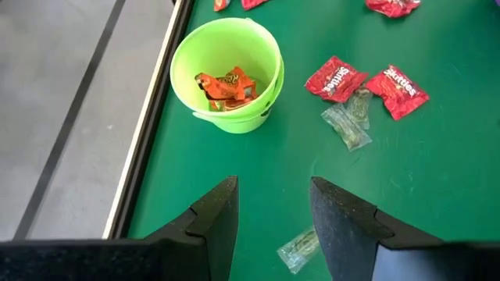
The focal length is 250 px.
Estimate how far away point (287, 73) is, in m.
0.442
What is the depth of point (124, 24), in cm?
171.6
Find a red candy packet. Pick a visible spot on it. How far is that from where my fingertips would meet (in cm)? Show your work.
Where the fingertips would meet: pixel (275, 187), depth ≈ 11.0 cm
Red candy packet: pixel (403, 96), depth ≈ 38.9 cm
Ahead = object depth - fingertip depth = 38.9 - 11.0 = 27.9 cm
Right of the fingertips ≈ 22.4 cm
Down from the fingertips ≈ -9.2 cm
Total distance = √(ahead² + right² + down²) = √(27.9² + 22.4² + (-9.2)²) = 36.9 cm
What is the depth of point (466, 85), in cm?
39.1
